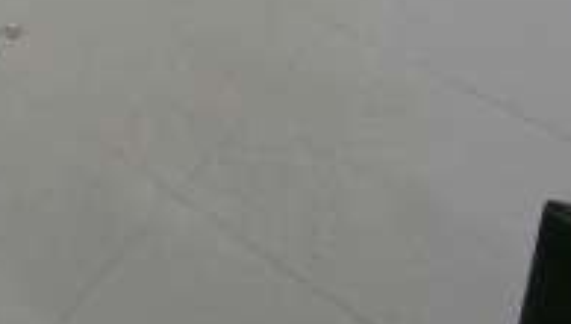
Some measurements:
- pixel column 466, row 278 depth: 0.201 m
- real distance pixel column 201, row 54 to pixel column 337, row 60: 0.050 m
- range to pixel column 534, row 1: 0.266 m
- pixel column 178, row 245 z distance from camera: 0.199 m
- viewer distance to pixel column 281, row 198: 0.211 m
- pixel column 337, row 313 camera depth: 0.192 m
- depth reading for pixel column 337, row 60: 0.244 m
